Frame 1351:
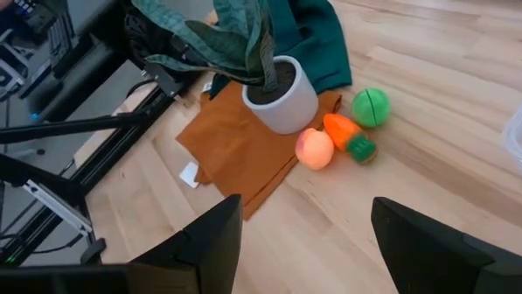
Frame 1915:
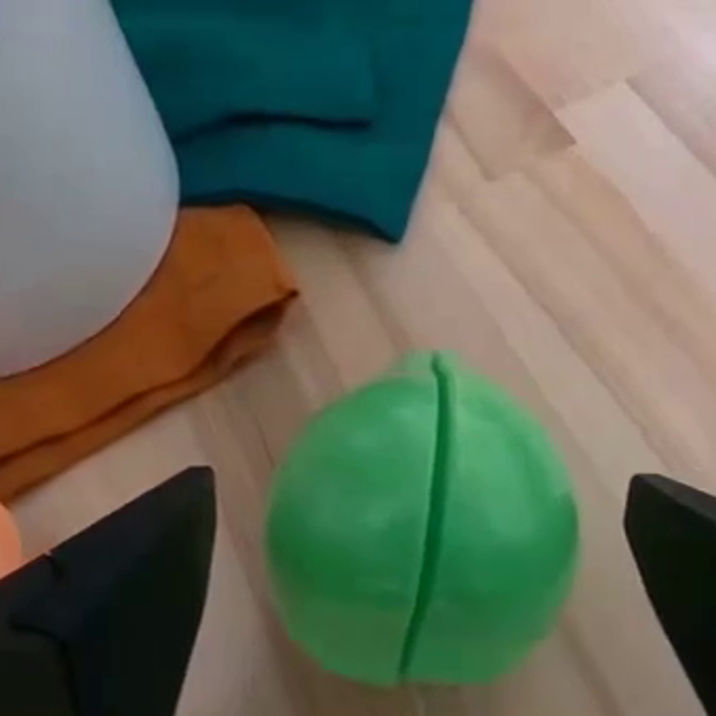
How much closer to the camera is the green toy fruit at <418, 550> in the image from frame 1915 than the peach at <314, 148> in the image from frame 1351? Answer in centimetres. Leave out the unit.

27.3

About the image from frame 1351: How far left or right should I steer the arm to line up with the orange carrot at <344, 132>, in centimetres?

right by 7.4

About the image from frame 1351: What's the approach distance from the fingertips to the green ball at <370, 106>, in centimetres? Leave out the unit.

25.8

